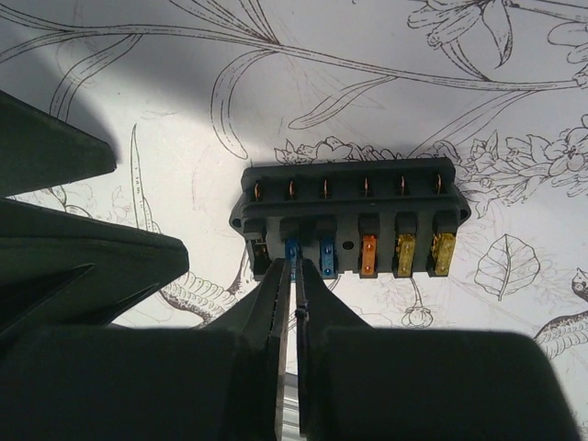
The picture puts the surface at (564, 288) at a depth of 7.9 inches.
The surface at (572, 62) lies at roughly 5.2 inches from the camera.
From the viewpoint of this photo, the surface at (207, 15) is 5.2 inches away.
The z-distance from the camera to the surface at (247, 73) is 5.6 inches.
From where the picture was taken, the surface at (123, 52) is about 5.5 inches away.
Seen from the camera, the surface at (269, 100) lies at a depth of 5.8 inches.
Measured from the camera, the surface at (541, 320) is 8.6 inches away.
